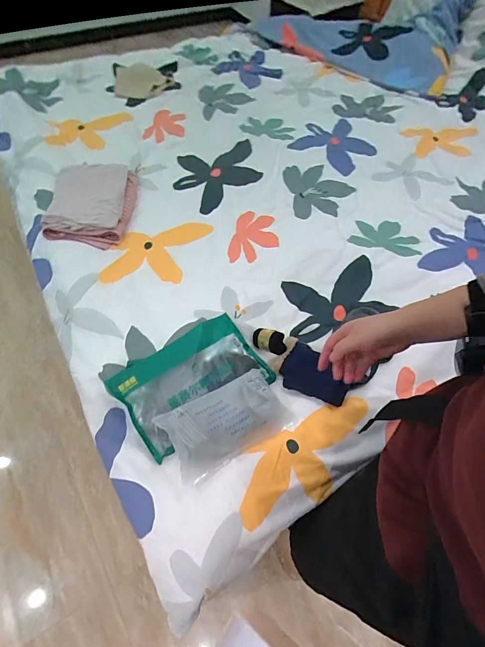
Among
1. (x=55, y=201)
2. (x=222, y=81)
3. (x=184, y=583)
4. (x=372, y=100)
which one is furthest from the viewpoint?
(x=222, y=81)

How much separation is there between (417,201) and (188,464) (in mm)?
1012

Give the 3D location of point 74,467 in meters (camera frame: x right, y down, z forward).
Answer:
(-0.561, 0.481, 1.161)

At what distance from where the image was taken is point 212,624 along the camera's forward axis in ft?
3.294

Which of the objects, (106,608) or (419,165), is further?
(419,165)

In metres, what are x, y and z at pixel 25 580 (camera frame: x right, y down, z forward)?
(-0.628, 0.741, 1.002)

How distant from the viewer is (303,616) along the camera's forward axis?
0.978m

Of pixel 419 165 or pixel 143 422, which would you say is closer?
pixel 143 422

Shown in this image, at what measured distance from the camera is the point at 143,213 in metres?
1.008

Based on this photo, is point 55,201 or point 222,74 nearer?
point 55,201

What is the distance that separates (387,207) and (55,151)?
1.068 meters

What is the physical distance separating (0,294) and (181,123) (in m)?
1.059

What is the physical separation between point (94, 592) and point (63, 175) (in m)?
1.211

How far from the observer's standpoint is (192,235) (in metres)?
0.983

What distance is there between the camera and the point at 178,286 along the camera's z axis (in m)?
0.870

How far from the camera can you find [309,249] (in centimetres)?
93.2

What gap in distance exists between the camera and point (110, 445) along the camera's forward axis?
2.128 ft

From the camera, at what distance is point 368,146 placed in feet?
3.940

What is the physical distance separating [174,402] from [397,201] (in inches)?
35.76

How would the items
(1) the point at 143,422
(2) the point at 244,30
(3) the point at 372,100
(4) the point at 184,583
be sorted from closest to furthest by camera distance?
(4) the point at 184,583 → (1) the point at 143,422 → (3) the point at 372,100 → (2) the point at 244,30

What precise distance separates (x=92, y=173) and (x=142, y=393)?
72.9cm

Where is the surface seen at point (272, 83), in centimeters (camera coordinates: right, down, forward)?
(11.7, -94.9, 137.4)

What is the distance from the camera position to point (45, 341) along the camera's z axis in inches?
54.96
